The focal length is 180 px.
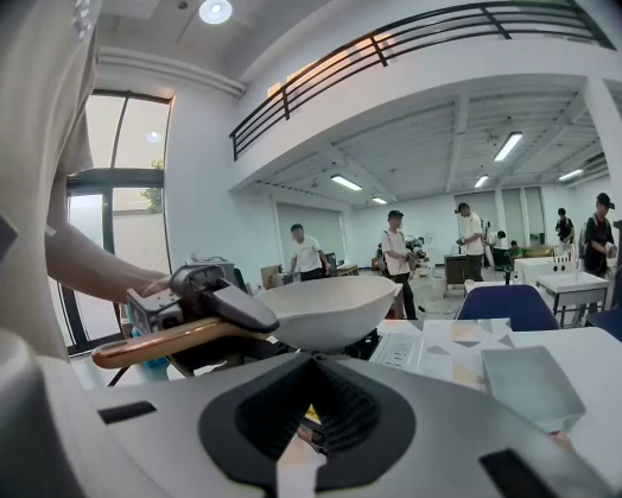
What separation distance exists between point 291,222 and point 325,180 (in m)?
1.402

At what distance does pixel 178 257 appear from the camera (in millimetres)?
2638

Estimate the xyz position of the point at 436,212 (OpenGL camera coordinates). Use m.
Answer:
(4.086, 1.258, -5.149)

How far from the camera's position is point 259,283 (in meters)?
3.762

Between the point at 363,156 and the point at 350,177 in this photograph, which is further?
the point at 350,177

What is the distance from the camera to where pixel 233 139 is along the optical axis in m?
3.446

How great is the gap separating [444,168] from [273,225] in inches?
171.38

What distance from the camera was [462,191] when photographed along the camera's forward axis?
4587mm

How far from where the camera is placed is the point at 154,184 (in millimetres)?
2549

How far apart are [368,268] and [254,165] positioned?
5338 millimetres

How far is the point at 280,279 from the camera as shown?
3784mm

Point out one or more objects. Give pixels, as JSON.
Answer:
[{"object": "raised pan", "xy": [328, 308]}]

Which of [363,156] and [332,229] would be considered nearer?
[363,156]

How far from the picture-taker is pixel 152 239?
2.529 m

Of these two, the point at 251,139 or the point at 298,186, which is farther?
the point at 298,186

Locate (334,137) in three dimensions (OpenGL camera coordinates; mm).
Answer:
(352, 1720, -2527)

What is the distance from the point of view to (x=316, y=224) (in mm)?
5427

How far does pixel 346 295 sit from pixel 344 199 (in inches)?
243.20
